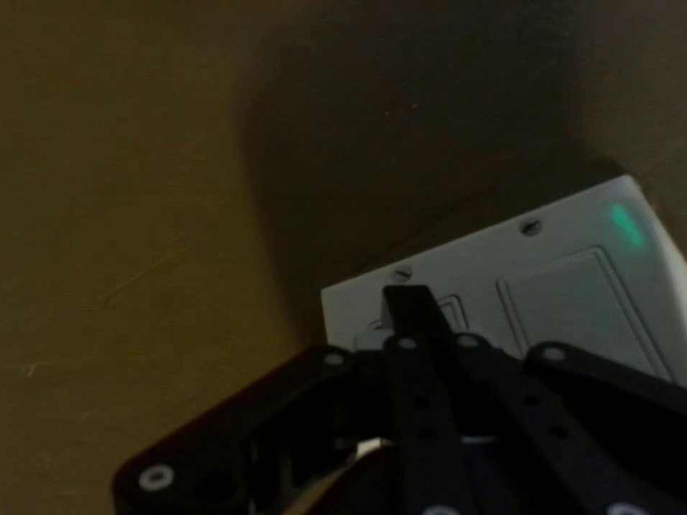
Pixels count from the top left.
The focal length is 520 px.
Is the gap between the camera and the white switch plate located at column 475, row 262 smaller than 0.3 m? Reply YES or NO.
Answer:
YES.
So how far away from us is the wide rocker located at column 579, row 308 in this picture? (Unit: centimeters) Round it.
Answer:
Approximately 16 cm.
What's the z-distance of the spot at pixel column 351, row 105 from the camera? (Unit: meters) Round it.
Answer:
Approximately 0.24 m.
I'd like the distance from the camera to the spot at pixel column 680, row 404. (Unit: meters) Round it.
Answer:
Approximately 0.11 m.
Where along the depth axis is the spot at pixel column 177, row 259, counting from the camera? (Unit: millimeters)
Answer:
Approximately 244 mm.
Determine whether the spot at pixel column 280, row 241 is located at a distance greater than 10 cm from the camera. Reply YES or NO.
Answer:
YES.
